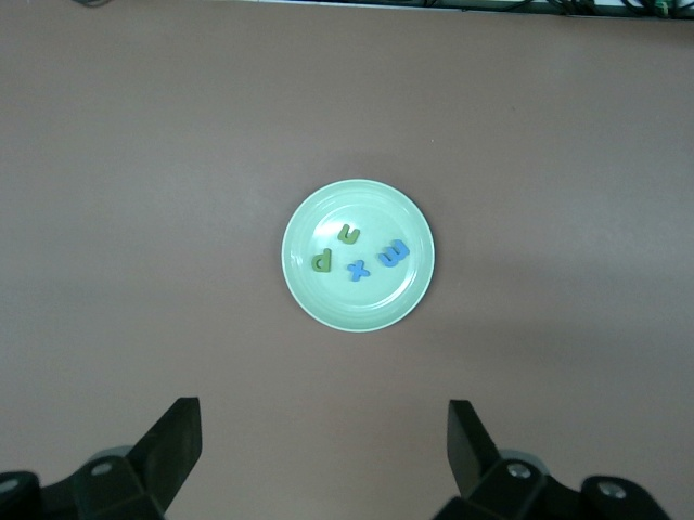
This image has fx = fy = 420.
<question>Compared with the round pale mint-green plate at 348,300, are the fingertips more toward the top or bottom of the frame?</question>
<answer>bottom</answer>
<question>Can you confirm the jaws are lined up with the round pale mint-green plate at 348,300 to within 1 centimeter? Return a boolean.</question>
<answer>false</answer>
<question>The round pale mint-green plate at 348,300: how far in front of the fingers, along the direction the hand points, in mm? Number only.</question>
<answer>413</answer>
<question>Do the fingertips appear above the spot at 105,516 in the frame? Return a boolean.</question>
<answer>true</answer>
